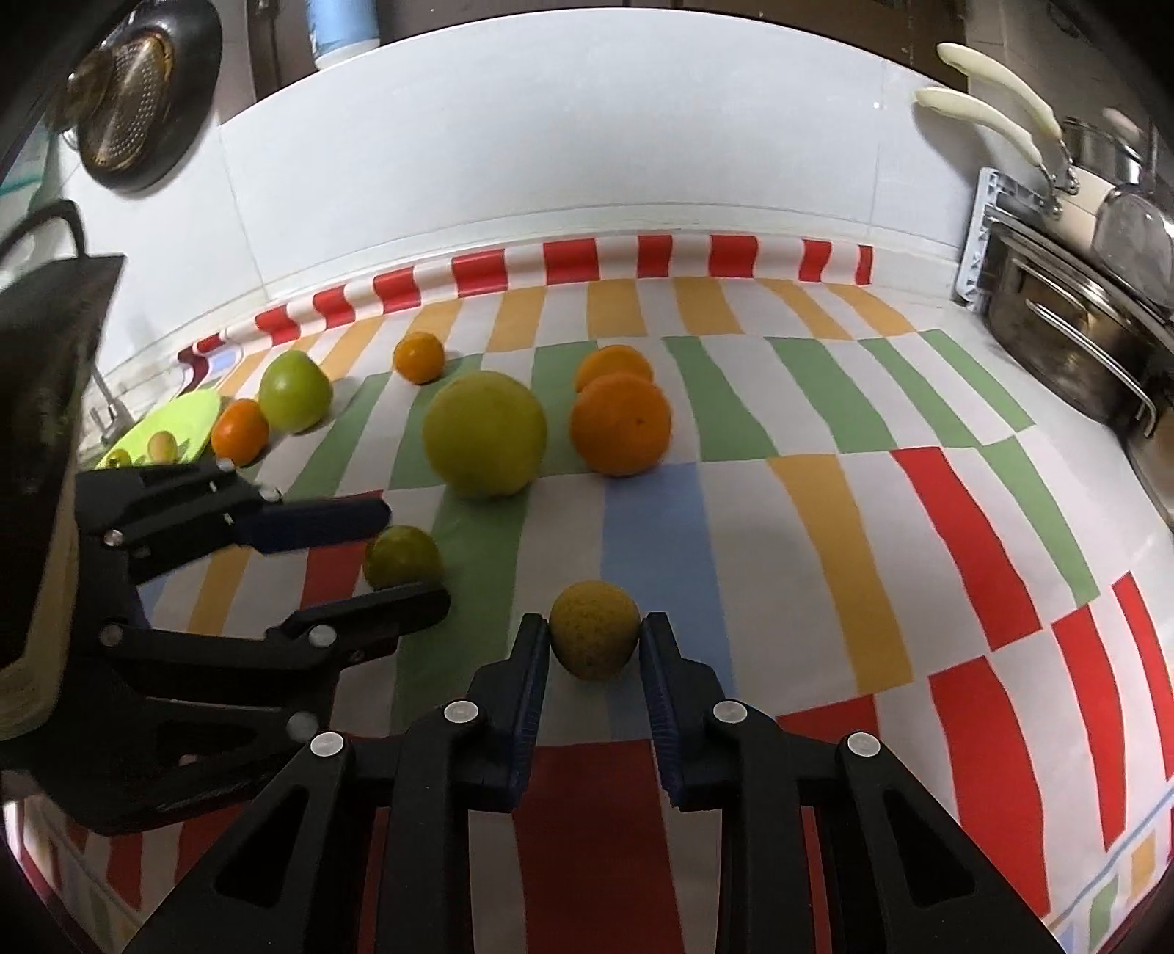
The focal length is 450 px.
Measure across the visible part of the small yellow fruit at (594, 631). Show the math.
Real span ≈ 2.8 cm
Endpoints: (594, 580), (594, 681)
Span in pixels = 681 - 580 = 101 px
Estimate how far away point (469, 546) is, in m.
0.169
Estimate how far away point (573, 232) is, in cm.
32.2
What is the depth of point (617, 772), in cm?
11.1
